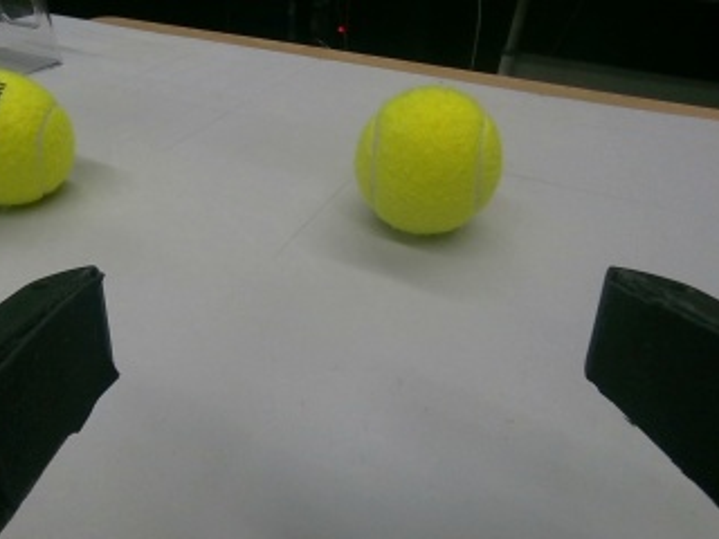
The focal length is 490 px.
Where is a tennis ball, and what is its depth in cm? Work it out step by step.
Position in the image: (428, 158)
Edges: (376, 212), (481, 107)
Size in the image = √((481 - 376)² + (212 - 107)²) = 148 px
Actual size ≈ 6.1 cm
Distance from the camera = focal length · actual size / size in the image = 490 · 6.1 / 148 = 20.2 cm
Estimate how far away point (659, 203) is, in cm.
26.4
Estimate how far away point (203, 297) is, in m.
0.202
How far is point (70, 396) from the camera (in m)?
0.076
